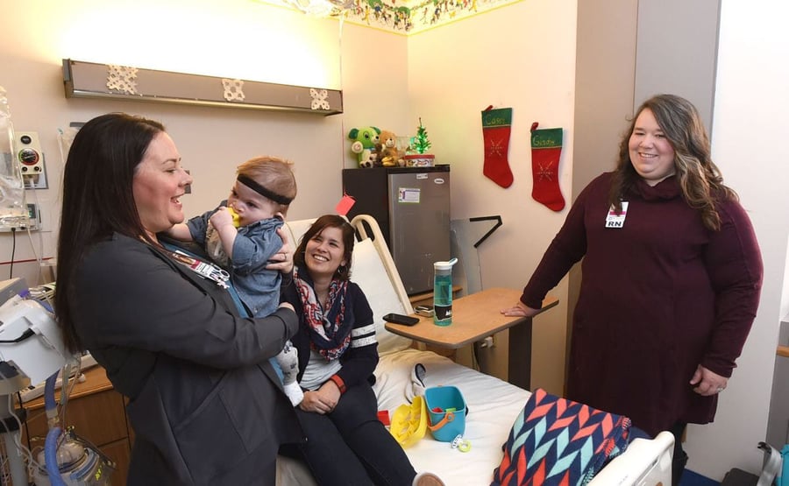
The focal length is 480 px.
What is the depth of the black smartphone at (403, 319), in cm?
206.1
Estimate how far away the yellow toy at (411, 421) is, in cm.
170.3
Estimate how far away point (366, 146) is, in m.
3.28
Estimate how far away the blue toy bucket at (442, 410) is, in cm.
162.6
